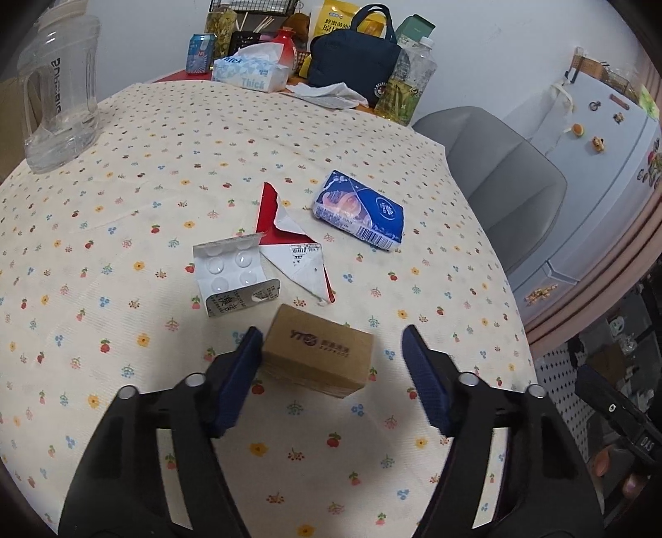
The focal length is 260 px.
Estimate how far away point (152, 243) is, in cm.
13.9
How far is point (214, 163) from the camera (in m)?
0.210
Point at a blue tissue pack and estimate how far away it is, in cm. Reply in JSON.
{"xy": [360, 215], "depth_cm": 19.0}
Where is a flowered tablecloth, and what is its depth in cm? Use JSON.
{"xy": [166, 166], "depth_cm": 18.9}
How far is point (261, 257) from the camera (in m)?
0.161
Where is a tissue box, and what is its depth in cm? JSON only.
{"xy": [253, 70], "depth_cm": 35.2}
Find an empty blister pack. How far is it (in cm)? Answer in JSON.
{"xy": [236, 273], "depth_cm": 14.7}
